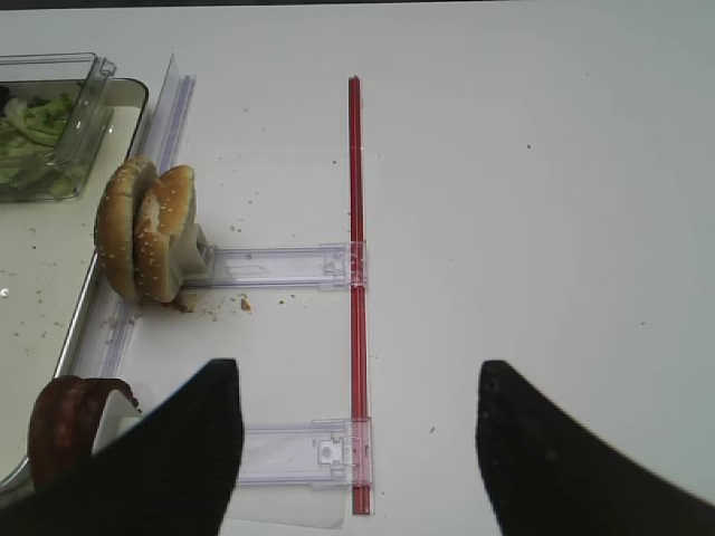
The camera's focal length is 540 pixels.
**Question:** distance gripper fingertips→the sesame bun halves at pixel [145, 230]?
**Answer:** The sesame bun halves at pixel [145, 230] is located 25.1cm from the end effector's fingertips.

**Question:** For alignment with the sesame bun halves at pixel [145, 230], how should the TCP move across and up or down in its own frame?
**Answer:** In the tool frame, pointing the fingers straight at the sesame bun halves at pixel [145, 230] calls for a shift of 12.8cm left and 3.6cm down.

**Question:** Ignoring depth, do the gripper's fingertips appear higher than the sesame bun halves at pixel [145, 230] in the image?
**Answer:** No.

